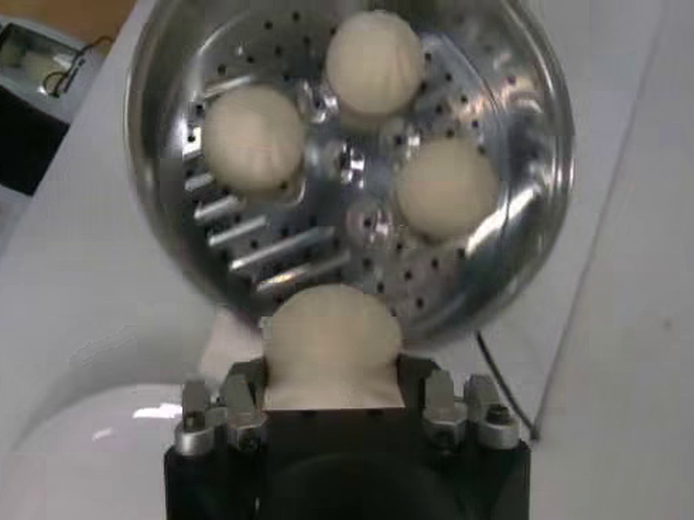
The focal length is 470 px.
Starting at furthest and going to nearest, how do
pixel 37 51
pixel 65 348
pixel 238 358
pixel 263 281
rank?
1. pixel 37 51
2. pixel 65 348
3. pixel 263 281
4. pixel 238 358

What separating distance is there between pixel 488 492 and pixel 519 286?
0.20 m

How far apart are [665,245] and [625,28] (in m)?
0.32

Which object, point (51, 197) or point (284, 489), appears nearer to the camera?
point (284, 489)

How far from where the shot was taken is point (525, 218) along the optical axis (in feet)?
1.11

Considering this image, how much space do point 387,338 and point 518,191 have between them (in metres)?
0.18

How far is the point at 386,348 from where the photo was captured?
0.785 ft

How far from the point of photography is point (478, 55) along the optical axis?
0.38 m

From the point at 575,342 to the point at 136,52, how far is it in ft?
1.71

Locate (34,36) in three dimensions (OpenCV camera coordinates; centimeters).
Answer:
(-69.4, -49.7, 99.5)

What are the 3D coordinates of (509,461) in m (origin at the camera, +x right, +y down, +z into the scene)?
(0.048, 0.060, 0.140)

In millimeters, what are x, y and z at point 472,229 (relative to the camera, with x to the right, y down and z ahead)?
(95, -23, 359)

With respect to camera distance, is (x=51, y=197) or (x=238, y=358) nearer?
(x=238, y=358)

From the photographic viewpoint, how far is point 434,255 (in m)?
0.37

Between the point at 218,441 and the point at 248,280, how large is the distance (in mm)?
205

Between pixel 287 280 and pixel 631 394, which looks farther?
pixel 631 394

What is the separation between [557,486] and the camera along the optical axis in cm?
49.3

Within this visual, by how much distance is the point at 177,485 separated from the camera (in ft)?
0.42

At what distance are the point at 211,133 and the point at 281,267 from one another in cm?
10.9

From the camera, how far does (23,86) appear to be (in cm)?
102.4

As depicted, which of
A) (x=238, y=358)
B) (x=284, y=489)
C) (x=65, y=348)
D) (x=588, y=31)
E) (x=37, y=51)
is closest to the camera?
(x=284, y=489)

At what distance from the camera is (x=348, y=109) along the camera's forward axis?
36.8cm

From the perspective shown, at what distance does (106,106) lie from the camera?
485 mm
